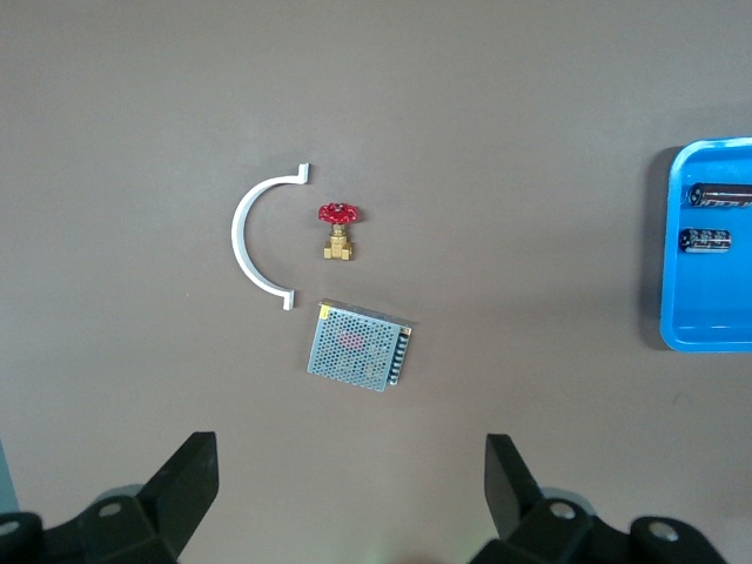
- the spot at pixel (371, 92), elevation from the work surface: 0.0 centimetres.
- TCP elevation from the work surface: 47.3 centimetres.
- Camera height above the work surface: 62.1 centimetres.
